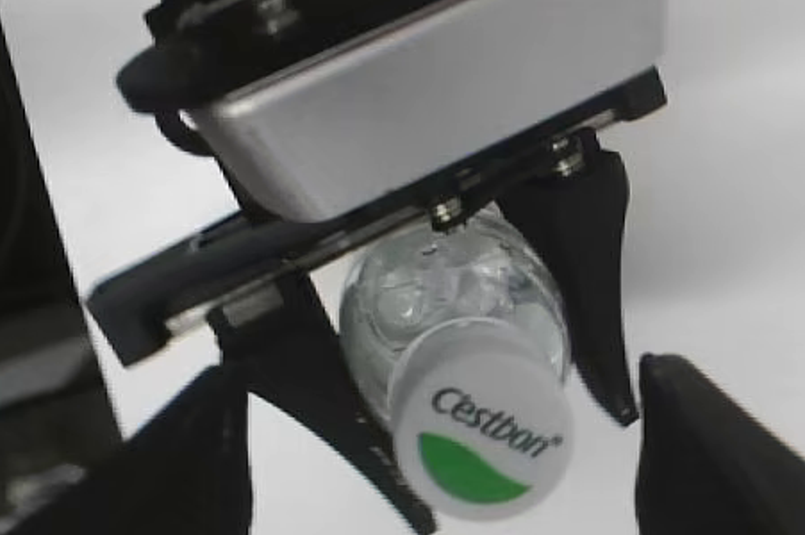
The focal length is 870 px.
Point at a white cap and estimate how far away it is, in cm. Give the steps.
Position in the image: (477, 403)
Endpoints: (455, 321), (504, 517)
Size in the image = √((504 - 455)² + (517 - 321)²) = 202 px
True size ≈ 3.5 cm
Depth = focal length · true size / size in the image = 870 · 3.5 / 202 = 15.1 cm
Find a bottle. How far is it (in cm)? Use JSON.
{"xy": [489, 457], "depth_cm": 14.9}
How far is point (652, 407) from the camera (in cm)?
10.9
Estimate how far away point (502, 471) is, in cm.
15.0
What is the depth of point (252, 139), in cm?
11.8
